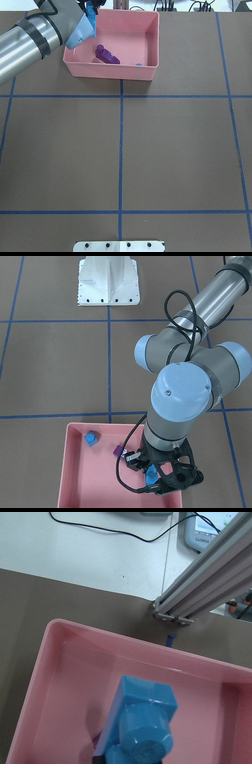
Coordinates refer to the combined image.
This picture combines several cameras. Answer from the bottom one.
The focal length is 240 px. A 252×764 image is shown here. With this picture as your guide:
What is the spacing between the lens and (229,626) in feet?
1.453

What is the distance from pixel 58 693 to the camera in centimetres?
36.6

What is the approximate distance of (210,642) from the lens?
0.430m

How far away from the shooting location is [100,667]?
38.5 cm

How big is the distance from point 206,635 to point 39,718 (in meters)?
0.303

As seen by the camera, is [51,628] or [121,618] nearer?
[51,628]

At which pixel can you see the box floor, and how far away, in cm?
(62, 685), 36.9 cm

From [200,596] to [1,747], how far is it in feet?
1.126

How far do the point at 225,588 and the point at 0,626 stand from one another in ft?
1.058

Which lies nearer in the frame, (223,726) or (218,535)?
(218,535)

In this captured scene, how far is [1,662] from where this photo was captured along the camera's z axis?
359 millimetres

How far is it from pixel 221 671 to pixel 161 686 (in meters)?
0.161

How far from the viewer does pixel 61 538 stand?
0.538m

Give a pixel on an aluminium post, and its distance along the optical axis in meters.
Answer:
(214,575), 0.265 meters

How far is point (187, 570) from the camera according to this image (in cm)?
30.7

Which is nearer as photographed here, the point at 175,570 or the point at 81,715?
the point at 81,715

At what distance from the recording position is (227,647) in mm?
435

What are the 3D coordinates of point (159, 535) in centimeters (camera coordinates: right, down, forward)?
(7.9, -24.1, 58.4)

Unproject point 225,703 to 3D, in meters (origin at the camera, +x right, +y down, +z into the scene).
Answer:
(0.162, 0.107, 0.412)
